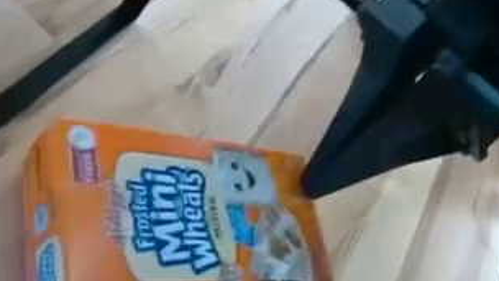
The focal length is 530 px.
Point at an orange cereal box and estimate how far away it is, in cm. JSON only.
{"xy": [171, 217], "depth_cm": 19.4}
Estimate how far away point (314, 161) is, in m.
0.235
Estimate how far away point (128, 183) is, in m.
0.189
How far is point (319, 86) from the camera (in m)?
0.359
